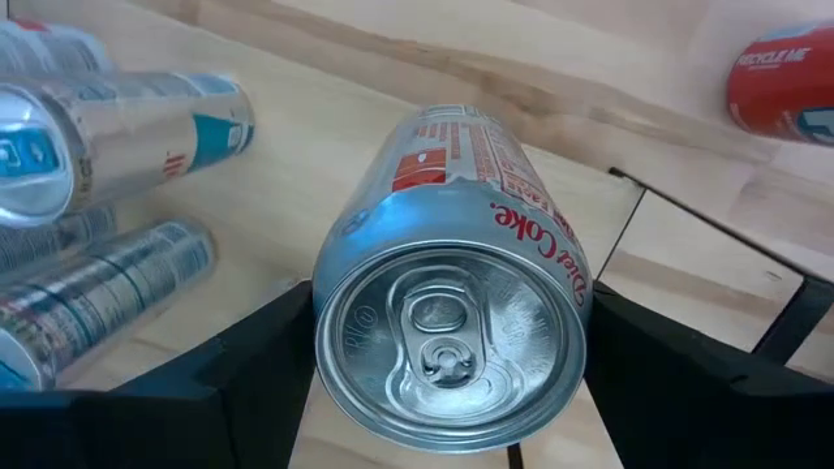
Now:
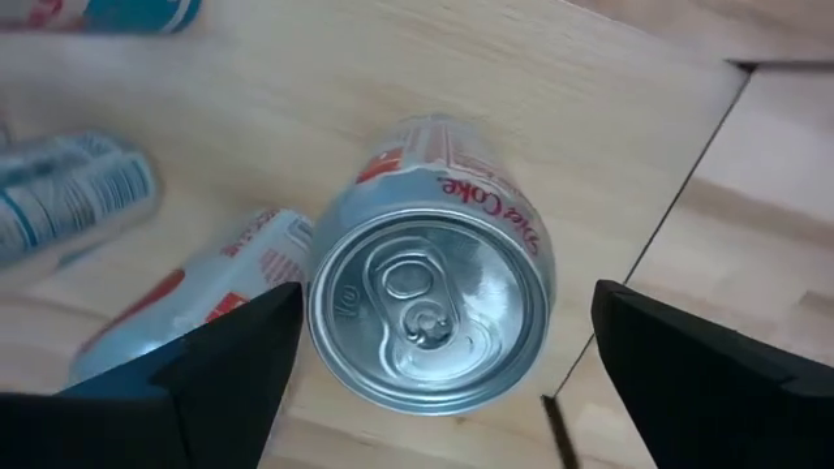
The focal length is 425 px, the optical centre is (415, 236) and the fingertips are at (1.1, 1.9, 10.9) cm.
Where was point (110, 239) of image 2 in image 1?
[181, 296]
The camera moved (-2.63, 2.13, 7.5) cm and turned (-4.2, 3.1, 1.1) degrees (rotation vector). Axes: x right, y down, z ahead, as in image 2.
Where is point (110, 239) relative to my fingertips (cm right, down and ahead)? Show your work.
Match in image 1: (181, 296)
Lens distortion: small
With the camera's turn undone = (181, 296) rotated by (4.2, -3.1, -1.1) degrees = (153, 271)
Disparity in x = 153 - 110 = 43 px
Pixels from centre = 153 - 415 = -262 px
Depth = (focal length × move right - pixels from centre × move ahead) / disparity = (425 × (-2.63) - (-262) × 7.5) / 43 = (-1117.75 - (-1965)) / 43 = 847.25 / 43 = 19.7 cm
Right of the camera ≈ -14.3 cm
Down from the camera ≈ 0.1 cm
From the fingertips = (right, down, depth) - fingertips = (-14.3, 0.1, 19.7) - (1.1, 1.9, 10.9) = (-15.4, -1.8, 8.8) cm
Would closing now pinch that exact spot? no
